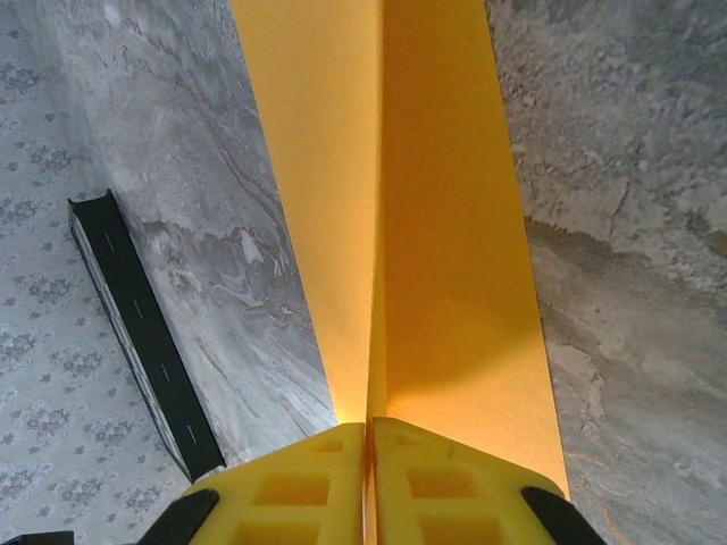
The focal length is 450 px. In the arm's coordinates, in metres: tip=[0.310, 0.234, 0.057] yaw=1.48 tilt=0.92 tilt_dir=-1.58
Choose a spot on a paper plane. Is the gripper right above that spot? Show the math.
Paper plane: pixel (443, 227)
Going straight down, the gripper lands at: (487, 365)
Error right in the image: about -0.017 m
Error up in the image: about 0.033 m
Image right, in the arm's axes = (cos(yaw), sin(yaw)) = (cos(1.48), sin(1.48)) = (0.091, 0.996)
Image up, in the arm's axes = (-sin(yaw), cos(yaw)) = (-0.996, 0.091)
Move = error right * image right + error up * image up = -0.017 * (0.091, 0.996) + 0.033 * (-0.996, 0.091) = (-0.034, -0.014) m
Target = tip + move = (0.310, 0.234) + (-0.034, -0.014) = (0.276, 0.220) m
Distance to move = sqrt((-0.034)^2 + (-0.014)^2) = 0.037 m
Lined up (within 0.02 m)? 0.037 >= 0.02, so no
